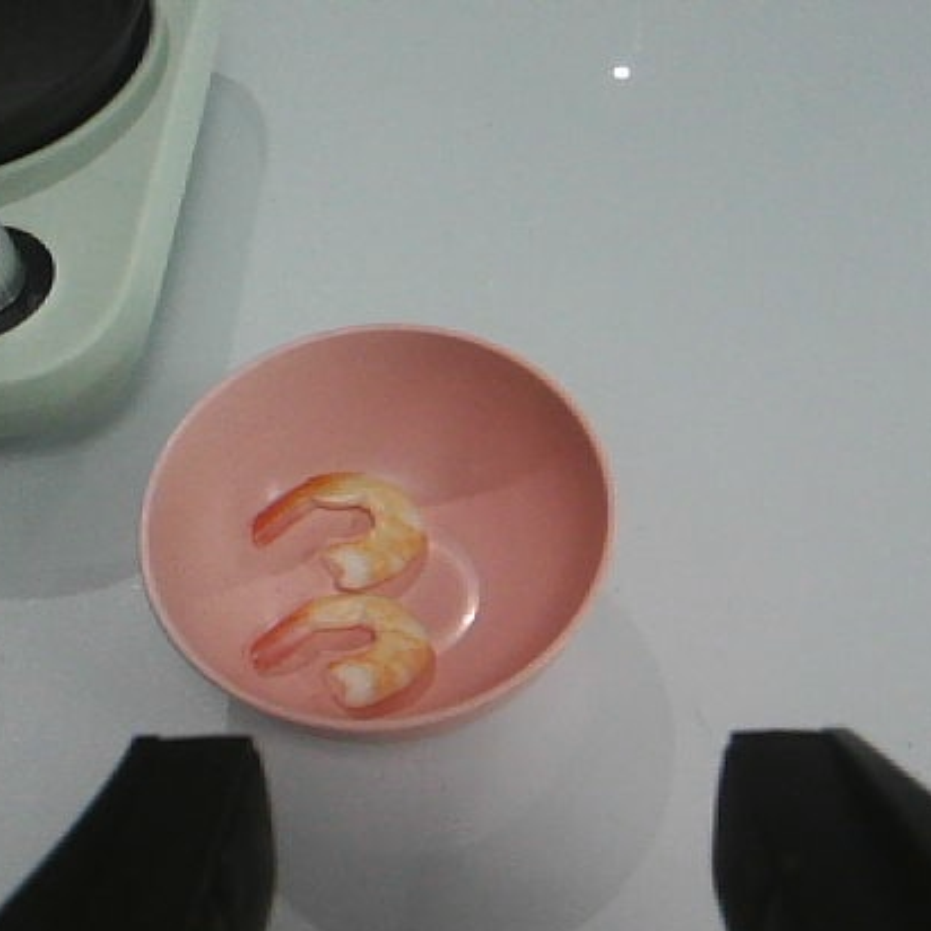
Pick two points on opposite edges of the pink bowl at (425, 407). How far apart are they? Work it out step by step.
Real size ≈ 13.2 cm
Opposite edges: (143, 529), (611, 529)
Apparent size = 611 - 143 = 468 px
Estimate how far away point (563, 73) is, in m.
0.506
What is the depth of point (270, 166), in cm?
47.8
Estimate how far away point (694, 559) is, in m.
0.374
